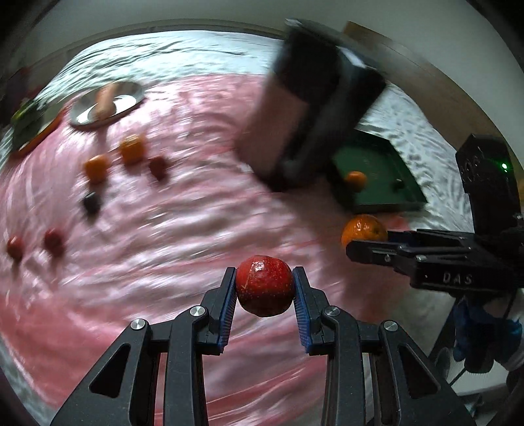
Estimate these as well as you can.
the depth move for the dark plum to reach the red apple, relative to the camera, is closer
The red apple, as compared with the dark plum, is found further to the right in the image.
